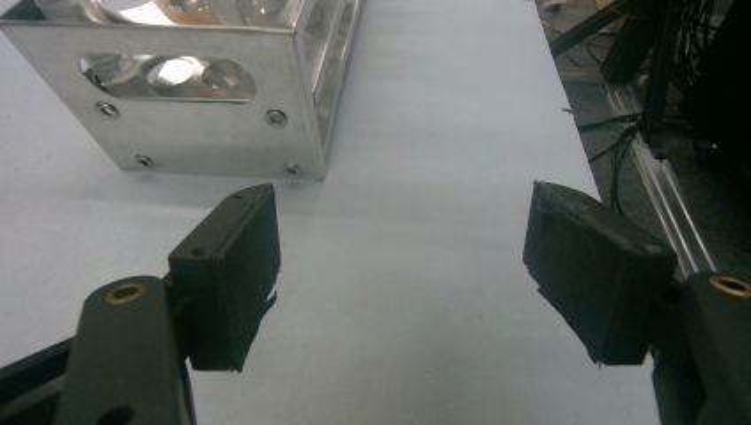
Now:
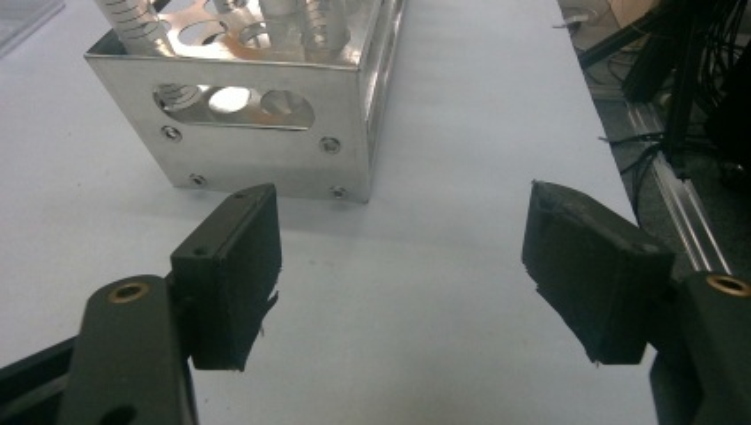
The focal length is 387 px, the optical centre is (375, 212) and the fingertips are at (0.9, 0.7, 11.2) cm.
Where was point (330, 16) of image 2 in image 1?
out of view
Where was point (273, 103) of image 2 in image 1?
[215, 74]
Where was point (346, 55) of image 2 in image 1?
[282, 18]
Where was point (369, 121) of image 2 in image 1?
[317, 92]
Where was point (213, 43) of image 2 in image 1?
[142, 8]
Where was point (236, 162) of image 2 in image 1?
[182, 139]
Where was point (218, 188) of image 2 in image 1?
[168, 170]
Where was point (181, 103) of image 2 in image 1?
[117, 77]
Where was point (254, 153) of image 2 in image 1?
[199, 129]
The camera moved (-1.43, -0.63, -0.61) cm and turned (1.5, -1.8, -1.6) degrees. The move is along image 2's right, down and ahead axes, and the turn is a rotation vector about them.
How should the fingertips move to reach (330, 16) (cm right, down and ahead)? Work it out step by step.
Match in image 1: out of view, so can't triangulate
Estimated depth ≈ 14.8 cm
Right of the camera = (x - centre x) * depth / focal length = (330 - 375) * 14.8 / 387 = -1.7 cm
Down from the camera = (y - centre y) * depth / focal length = (16 - 212) * 14.8 / 387 = -7.5 cm
From the fingertips = (right, down, depth) - fingertips = (-1.7, -7.5, 14.8) - (0.9, 0.7, 11.2) = (-2.6, -8.2, 3.6) cm
Between the fingers? no
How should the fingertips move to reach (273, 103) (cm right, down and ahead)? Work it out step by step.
Match in image 1: (215, 74)
Lens distortion: small
With the camera's turn undone = (215, 74) rotated by (-1.5, 1.8, 1.6) degrees = (234, 83)
Parallax in x = 234 - 273 = -39 px
Pixels from centre = 234 - 375 = -141 px
Depth = (focal length * move right - pixels from centre * move ahead) / parallax = (387 * (-1.43) - (-141) * (-0.61)) / (-39) = (-553.41 - 86.01) / (-39) = -639.42 / (-39) = 16.4 cm
Right of the camera = (x - centre x) * depth / focal length = (273 - 375) * 16.4 / 387 = -4.3 cm
Down from the camera = (y - centre y) * depth / focal length = (103 - 212) * 16.4 / 387 = -4.6 cm
From the fingertips = (right, down, depth) - fingertips = (-4.3, -4.6, 16.4) - (0.9, 0.7, 11.2) = (-5.2, -5.3, 5.2) cm
Between the fingers? no
